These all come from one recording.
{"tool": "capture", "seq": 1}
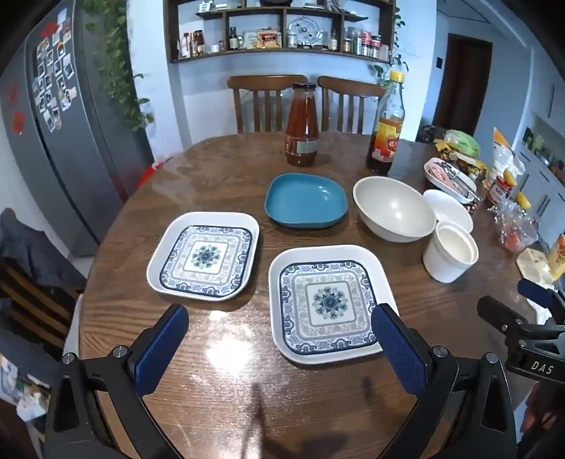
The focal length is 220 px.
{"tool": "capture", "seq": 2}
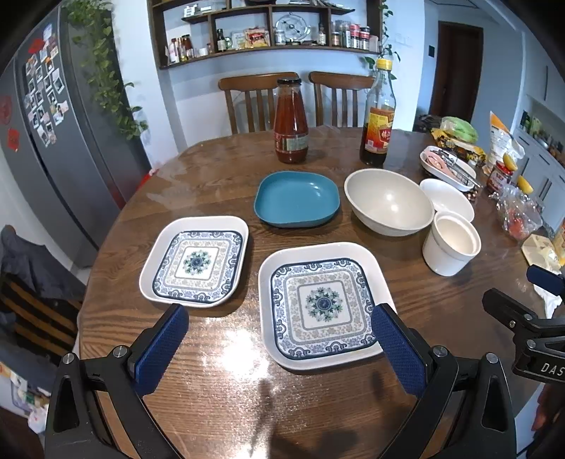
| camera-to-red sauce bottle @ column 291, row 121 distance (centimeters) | 38 |
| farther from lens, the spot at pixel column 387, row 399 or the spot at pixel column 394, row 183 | spot at pixel column 394, row 183 |
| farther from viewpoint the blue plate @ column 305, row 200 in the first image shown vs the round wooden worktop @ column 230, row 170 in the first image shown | round wooden worktop |
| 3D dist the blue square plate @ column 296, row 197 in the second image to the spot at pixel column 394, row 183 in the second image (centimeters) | 17 |
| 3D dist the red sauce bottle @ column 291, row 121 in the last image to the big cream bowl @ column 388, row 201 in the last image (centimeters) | 24 |
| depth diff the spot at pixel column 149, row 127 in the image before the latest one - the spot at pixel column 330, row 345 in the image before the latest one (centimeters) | 83 |
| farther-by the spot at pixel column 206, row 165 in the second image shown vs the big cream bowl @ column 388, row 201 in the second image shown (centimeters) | 15 |
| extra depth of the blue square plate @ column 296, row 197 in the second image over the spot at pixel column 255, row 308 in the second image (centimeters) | 12 |
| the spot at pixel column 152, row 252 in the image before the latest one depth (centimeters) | 30 |
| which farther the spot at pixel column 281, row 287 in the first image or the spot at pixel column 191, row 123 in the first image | spot at pixel column 191, row 123 in the first image |
